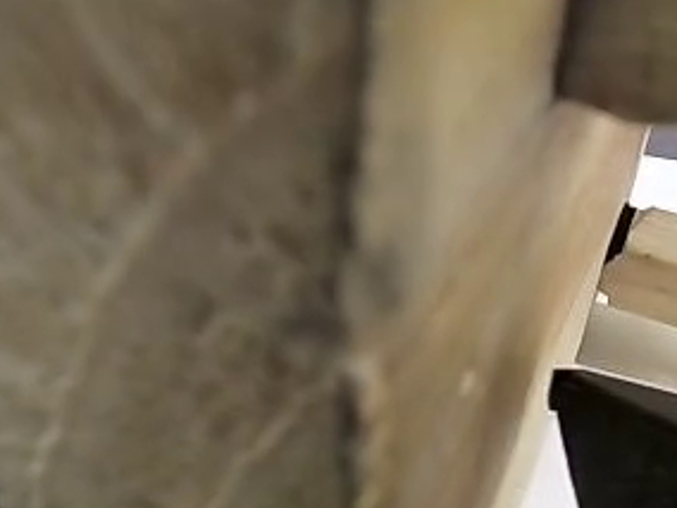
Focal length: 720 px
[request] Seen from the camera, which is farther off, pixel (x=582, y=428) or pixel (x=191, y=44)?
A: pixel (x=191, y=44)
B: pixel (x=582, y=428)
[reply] B: pixel (x=582, y=428)
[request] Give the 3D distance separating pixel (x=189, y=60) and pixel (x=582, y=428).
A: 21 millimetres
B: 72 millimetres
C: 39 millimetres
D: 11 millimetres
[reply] B: 72 millimetres
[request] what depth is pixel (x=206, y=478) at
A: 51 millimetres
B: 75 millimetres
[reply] A: 51 millimetres
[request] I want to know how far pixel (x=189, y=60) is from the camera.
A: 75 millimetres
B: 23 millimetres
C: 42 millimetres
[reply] C: 42 millimetres
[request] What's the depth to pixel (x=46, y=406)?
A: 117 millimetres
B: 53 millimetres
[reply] B: 53 millimetres
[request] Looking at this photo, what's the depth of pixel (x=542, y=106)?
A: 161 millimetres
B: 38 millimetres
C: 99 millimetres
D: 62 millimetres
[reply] D: 62 millimetres
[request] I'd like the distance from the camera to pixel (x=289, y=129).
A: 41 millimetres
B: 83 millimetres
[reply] A: 41 millimetres
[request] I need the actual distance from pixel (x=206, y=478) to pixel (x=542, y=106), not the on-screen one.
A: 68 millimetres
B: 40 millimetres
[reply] B: 40 millimetres
